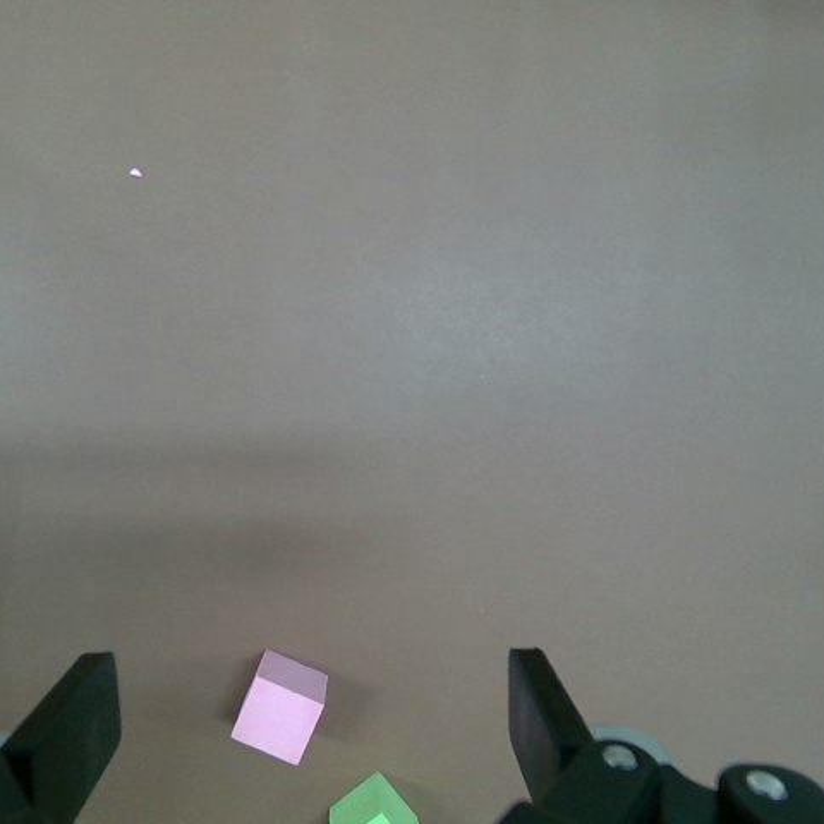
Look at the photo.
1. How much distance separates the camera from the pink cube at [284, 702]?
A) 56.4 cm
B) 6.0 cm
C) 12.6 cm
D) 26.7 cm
A
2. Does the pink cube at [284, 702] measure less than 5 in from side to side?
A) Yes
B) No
A
